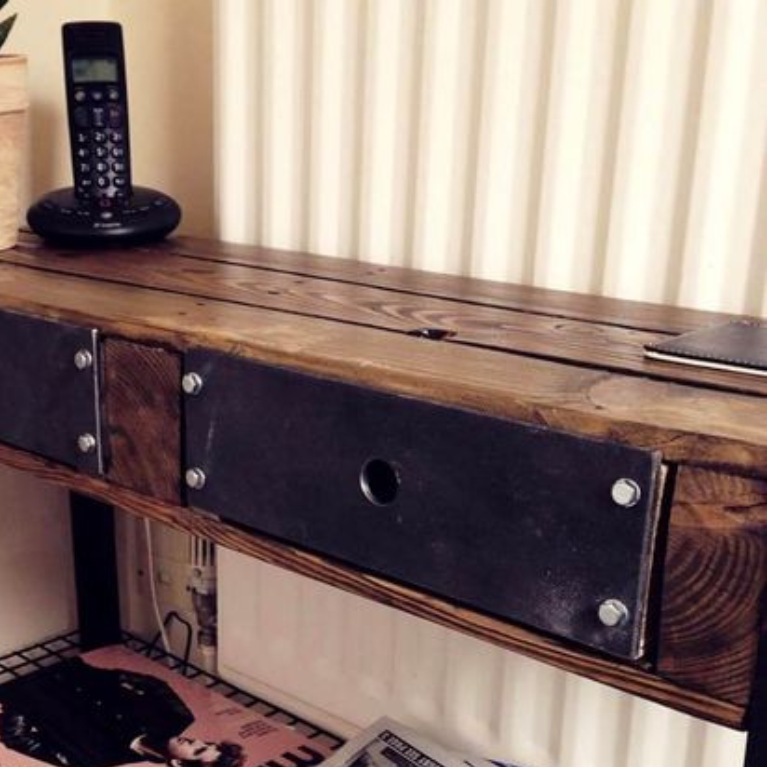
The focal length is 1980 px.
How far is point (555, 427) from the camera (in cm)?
102.5
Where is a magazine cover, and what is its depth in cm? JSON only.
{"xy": [108, 754], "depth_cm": 152.7}
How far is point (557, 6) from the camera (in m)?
1.262
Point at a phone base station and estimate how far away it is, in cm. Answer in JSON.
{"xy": [103, 220], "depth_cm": 144.7}
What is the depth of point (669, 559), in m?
1.006
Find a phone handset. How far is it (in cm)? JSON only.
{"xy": [99, 153], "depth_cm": 144.8}
